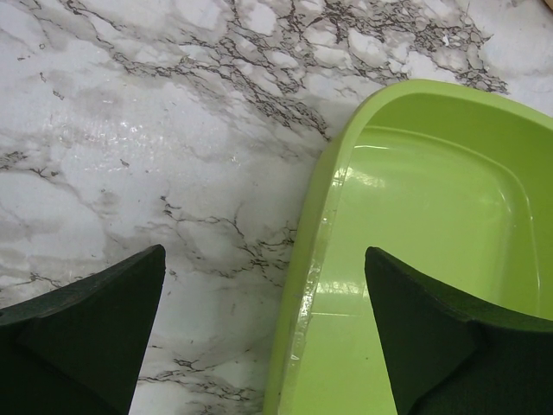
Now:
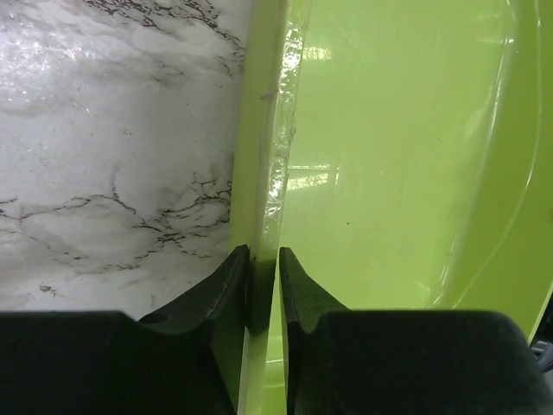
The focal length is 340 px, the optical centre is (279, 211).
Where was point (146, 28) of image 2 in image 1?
[284, 127]
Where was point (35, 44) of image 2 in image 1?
[225, 124]
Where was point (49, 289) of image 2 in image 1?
[174, 274]
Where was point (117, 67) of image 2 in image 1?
[262, 145]
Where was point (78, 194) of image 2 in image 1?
[214, 214]
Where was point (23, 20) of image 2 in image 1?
[224, 112]
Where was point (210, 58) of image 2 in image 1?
[315, 150]
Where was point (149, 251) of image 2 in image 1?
[243, 268]
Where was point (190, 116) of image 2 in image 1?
[294, 183]
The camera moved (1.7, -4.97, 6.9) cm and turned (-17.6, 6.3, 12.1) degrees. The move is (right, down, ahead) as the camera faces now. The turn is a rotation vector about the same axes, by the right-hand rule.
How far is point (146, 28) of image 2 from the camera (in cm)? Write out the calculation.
Same point in image 1: (284, 127)
Lens distortion: small
Corrected for the turn = (284, 127) rotated by (17.6, -6.3, -12.1) degrees = (212, 8)
Parallax in x = 212 - 146 = 66 px
Pixels from centre = 212 - 279 = -67 px
Depth = (focal length * move right - pixels from centre * move ahead) / parallax = (340 * 1.7 - (-67) * 6.9) / 66 = (578 - (-462.3)) / 66 = 1040.3 / 66 = 15.8 cm
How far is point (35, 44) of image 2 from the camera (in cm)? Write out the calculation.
Same point in image 1: (225, 124)
Lens distortion: small
Corrected for the turn = (225, 124) rotated by (17.6, -6.3, -12.1) degrees = (143, 16)
Parallax in x = 143 - 35 = 108 px
Pixels from centre = 143 - 279 = -136 px
Depth = (focal length * move right - pixels from centre * move ahead) / parallax = (340 * 1.7 - (-136) * 6.9) / 108 = (578 - (-938.4)) / 108 = 1516.4 / 108 = 14.0 cm
